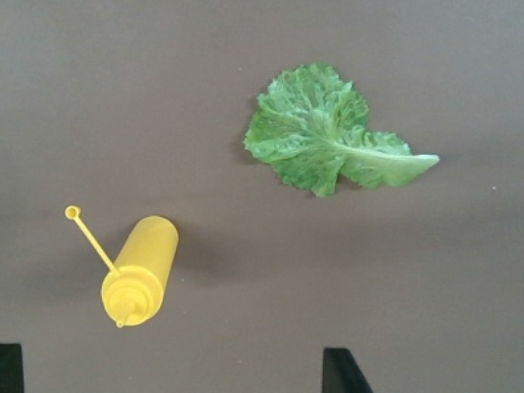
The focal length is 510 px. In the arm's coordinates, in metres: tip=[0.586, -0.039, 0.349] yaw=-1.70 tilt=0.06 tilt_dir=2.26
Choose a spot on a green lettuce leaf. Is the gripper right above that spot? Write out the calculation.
Green lettuce leaf: at (308, 131)
Going straight down, the gripper lands at: (212, 175)
Gap right in the image ~ 0.092 m
Gap up in the image ~ 0.044 m
Image right, in the arm's axes = (cos(yaw), sin(yaw)) = (cos(-1.70), sin(-1.70)) = (-0.129, -0.992)
Image up, in the arm's axes = (-sin(yaw), cos(yaw)) = (0.992, -0.129)
Move = gap right * image right + gap up * image up = 0.092 * (-0.129, -0.992) + 0.044 * (0.992, -0.129) = (0.032, -0.097) m
Target = tip + move = (0.586, -0.039) + (0.032, -0.097) = (0.618, -0.136) m
Length of the move = sqrt(0.032**2 + (-0.097)**2) = 0.102 m
Lined up (within 0.02 m)? 0.102 >= 0.02, so no
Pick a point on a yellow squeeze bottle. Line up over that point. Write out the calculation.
Yellow squeeze bottle: at (138, 275)
Going straight down, the gripper lands at: (212, 175)
Gap right in the image ~ -0.052 m
Gap up in the image ~ -0.053 m
Image right, in the arm's axes = (cos(yaw), sin(yaw)) = (cos(-1.70), sin(-1.70)) = (-0.129, -0.992)
Image up, in the arm's axes = (-sin(yaw), cos(yaw)) = (0.992, -0.129)
Move = gap right * image right + gap up * image up = -0.052 * (-0.129, -0.992) + (-0.053) * (0.992, -0.129) = (-0.046, 0.058) m
Target = tip + move = (0.586, -0.039) + (-0.046, 0.058) = (0.540, 0.019) m
Length of the move = sqrt((-0.046)**2 + 0.058**2) = 0.074 m
Lined up before moving (within 0.02 m)? 0.074 >= 0.02, so no
